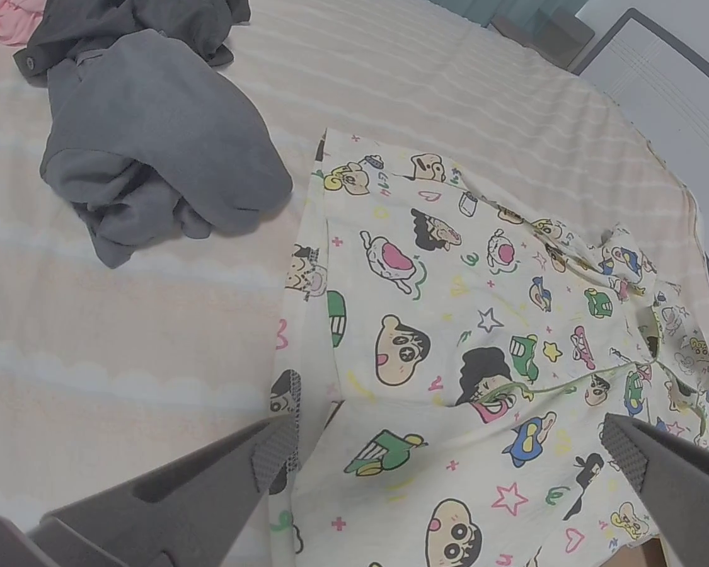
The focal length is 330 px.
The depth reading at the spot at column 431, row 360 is 0.219 m.
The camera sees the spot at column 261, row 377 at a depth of 0.193 m.
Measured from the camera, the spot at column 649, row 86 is 0.768 m away.
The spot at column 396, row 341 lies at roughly 0.220 m from the camera.
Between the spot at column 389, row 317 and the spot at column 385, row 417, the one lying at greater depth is the spot at column 389, row 317.
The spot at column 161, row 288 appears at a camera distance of 0.201 m.
